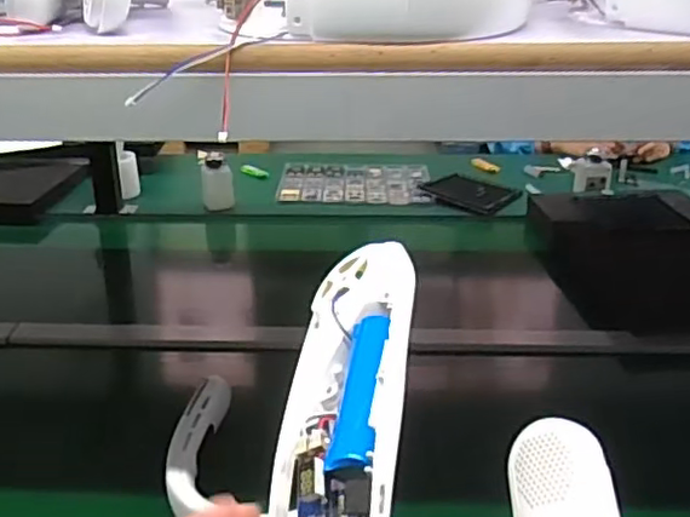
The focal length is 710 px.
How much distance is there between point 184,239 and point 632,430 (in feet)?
2.894

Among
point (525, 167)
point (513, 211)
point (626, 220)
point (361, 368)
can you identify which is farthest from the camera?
point (525, 167)

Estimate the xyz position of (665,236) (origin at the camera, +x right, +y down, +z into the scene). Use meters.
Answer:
(0.566, -0.041, 1.300)

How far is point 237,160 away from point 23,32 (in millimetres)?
1240

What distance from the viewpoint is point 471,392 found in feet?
3.729

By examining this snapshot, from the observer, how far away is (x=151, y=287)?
1491 mm

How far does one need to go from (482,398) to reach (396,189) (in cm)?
54.9

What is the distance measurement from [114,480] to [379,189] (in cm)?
83.5

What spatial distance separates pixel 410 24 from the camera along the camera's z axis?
38.9cm

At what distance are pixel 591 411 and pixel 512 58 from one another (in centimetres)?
79.7

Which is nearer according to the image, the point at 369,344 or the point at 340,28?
the point at 369,344

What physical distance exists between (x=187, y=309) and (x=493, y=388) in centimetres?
67.7

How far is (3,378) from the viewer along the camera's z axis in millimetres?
1433

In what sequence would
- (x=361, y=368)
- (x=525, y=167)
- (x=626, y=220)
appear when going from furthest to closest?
(x=525, y=167) → (x=626, y=220) → (x=361, y=368)

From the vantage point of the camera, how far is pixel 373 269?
1.023ft

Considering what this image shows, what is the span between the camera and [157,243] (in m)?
1.458

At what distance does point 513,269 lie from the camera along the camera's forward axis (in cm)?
144.1

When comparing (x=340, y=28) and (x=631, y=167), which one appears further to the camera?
(x=631, y=167)

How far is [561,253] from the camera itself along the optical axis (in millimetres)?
1332

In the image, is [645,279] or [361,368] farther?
[645,279]

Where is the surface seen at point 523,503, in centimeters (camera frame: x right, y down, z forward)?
(9.2, 12.6, 38.5)

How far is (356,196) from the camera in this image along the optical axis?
1.487 m

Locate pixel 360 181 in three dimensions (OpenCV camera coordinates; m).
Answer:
(0.033, -0.172, 1.575)
